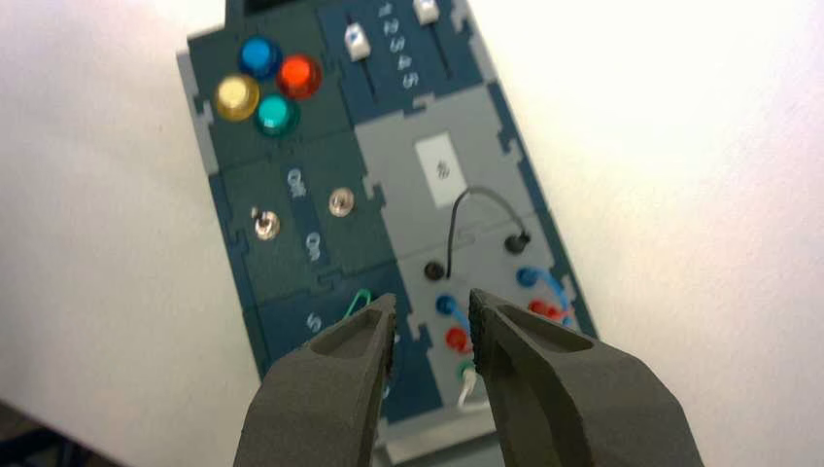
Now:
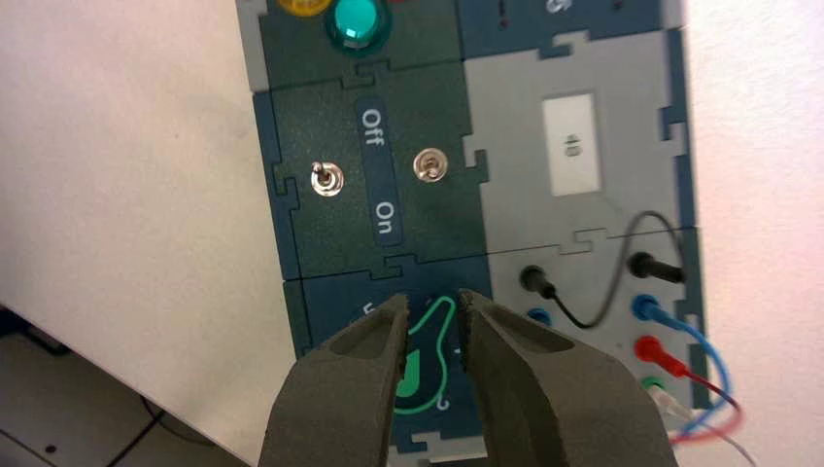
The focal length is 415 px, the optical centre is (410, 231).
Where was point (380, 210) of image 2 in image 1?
[309, 242]
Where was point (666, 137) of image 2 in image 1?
[506, 151]
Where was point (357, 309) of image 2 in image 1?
[302, 323]
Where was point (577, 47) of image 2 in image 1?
[429, 104]
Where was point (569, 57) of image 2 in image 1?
[425, 112]
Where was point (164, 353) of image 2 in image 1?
[154, 423]
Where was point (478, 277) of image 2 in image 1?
[392, 278]
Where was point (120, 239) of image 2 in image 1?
[114, 325]
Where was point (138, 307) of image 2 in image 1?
[130, 384]
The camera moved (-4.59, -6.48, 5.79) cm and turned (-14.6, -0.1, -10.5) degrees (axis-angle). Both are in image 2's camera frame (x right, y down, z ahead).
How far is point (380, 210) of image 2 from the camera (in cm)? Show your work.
Match in image 1: (309, 242)
Lens distortion: small
With the camera's turn undone = (309, 242) rotated by (14.6, 0.1, 10.5) degrees = (316, 116)
Shift in y = 116 - 210 = -94 px
Pixels from centre = 116 - 231 = -115 px
Depth = (focal length * move down - pixels from centre * move ahead) / shift = (415 * (-6.48) - (-115) * 5.79) / (-94) = (-2689.2 - (-665.85)) / (-94) = -2023.35 / (-94) = 21.5 cm
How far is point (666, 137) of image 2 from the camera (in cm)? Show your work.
Match in image 1: (506, 151)
Lens distortion: small
With the camera's turn undone = (506, 151) rotated by (14.6, 0.1, 10.5) degrees = (539, 55)
Shift in x = 539 - 666 = -127 px
Pixels from centre = 539 - 410 = 129 px
Depth = (focal length * move right - pixels from centre * move ahead) / shift = (415 * (-4.59) - 129 * 5.79) / (-127) = (-1904.85 - 746.91) / (-127) = -2651.76 / (-127) = 20.9 cm
